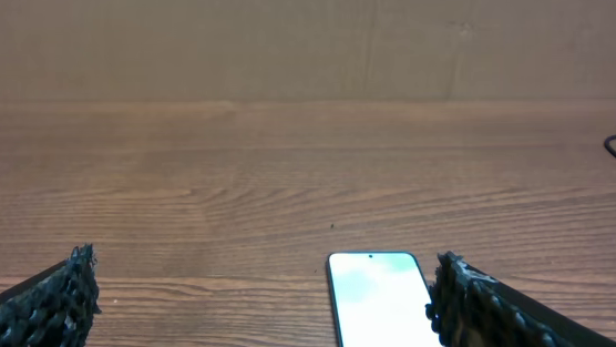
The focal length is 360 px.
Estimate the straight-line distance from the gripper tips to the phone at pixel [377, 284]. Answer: ~8.7 in
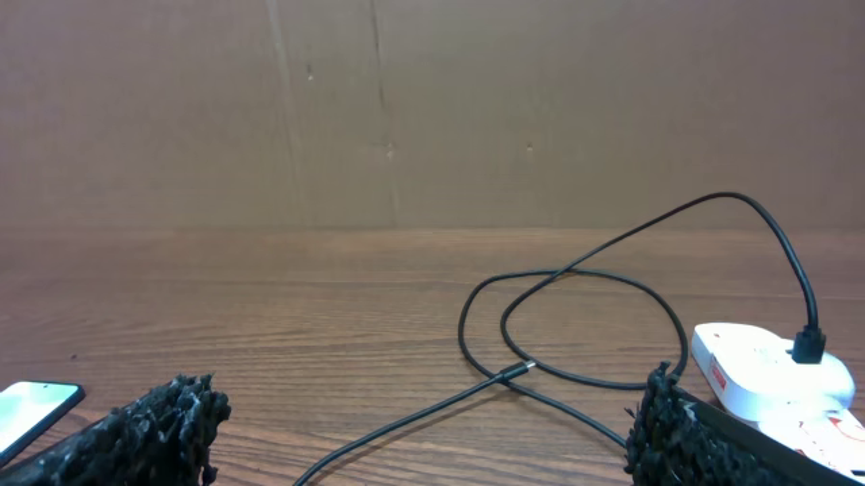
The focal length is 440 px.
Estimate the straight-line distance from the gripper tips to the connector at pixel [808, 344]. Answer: ~11.3 in
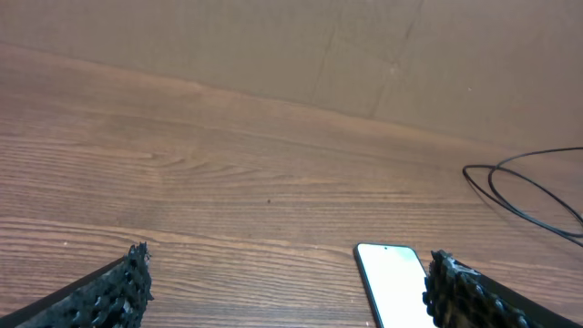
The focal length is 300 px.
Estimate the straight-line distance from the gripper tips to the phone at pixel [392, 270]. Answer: ~10.1 in
